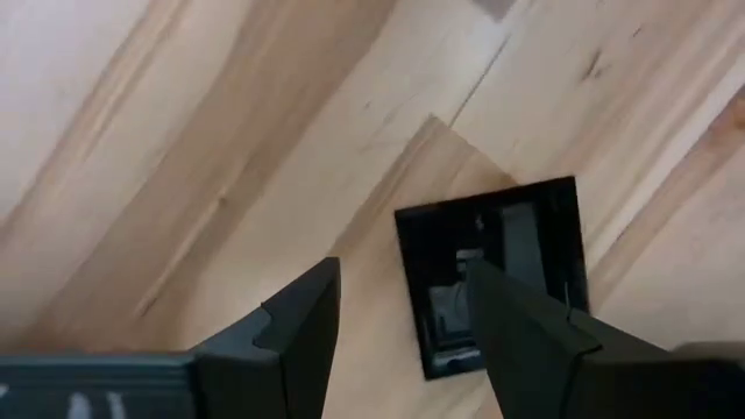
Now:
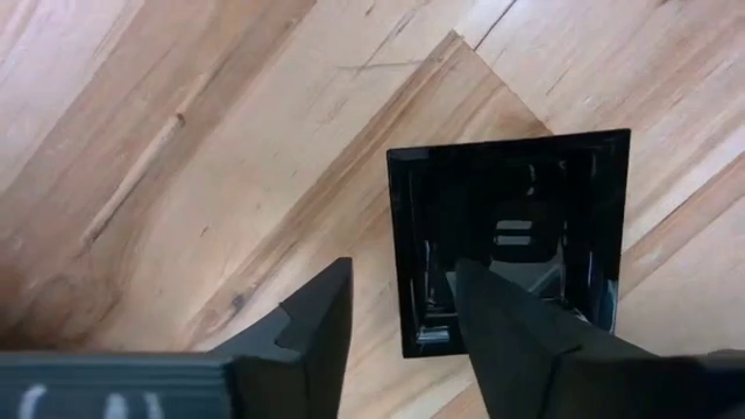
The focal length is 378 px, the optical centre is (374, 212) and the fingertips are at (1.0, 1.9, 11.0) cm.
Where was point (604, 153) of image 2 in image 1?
[560, 192]
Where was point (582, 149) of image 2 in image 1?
[543, 193]
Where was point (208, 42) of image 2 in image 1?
[240, 143]
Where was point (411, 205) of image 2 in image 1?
[417, 253]
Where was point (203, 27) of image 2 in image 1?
[234, 133]
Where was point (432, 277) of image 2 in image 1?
[441, 312]
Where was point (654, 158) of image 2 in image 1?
[598, 195]
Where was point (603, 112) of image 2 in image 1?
[553, 163]
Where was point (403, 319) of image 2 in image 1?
[423, 346]
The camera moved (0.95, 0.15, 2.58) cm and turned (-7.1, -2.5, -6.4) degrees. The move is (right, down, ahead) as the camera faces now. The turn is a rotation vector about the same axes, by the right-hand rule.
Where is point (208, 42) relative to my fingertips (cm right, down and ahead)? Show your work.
In image 1: (240, 143)
Lens distortion: small
Without the rotation = (240, 143) rotated by (7.1, 2.5, 6.4) degrees = (265, 81)
Parallax in x = 265 - 208 = 57 px
Pixels from centre = 265 - 374 = -109 px
Depth = (focal length * move right - pixels from centre * move ahead) / parallax = (378 * 0.95 - (-109) * 2.58) / 57 = (359.1 - (-281.22)) / 57 = 640.32 / 57 = 11.2 cm
Right of the camera = (x - centre x) * depth / focal length = (208 - 374) * 11.2 / 378 = -4.9 cm
Down from the camera = (y - centre y) * depth / focal length = (42 - 212) * 11.2 / 378 = -5.0 cm
From the fingertips = (right, down, depth) - fingertips = (-4.9, -5.0, 11.2) - (1.0, 1.9, 11.0) = (-5.9, -6.9, 0.2) cm
Between the fingers? no
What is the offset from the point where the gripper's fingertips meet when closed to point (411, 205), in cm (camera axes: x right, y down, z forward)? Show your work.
In image 1: (417, 253)
Lens distortion: small
Without the rotation = (417, 253) rotated by (7.1, 2.5, 6.4) degrees = (431, 212)
Parallax in x = 431 - 411 = 20 px
Pixels from centre = 431 - 374 = 57 px
Depth = (focal length * move right - pixels from centre * move ahead) / parallax = (378 * 0.95 - 57 * 2.58) / 20 = (359.1 - 147.06) / 20 = 212.04 / 20 = 10.6 cm
Right of the camera = (x - centre x) * depth / focal length = (411 - 374) * 10.6 / 378 = 1.0 cm
Down from the camera = (y - centre y) * depth / focal length = (205 - 212) * 10.6 / 378 = -0.2 cm
From the fingertips = (right, down, depth) - fingertips = (1.0, -0.2, 10.6) - (1.0, 1.9, 11.0) = (0.0, -2.1, -0.4) cm
Between the fingers? no
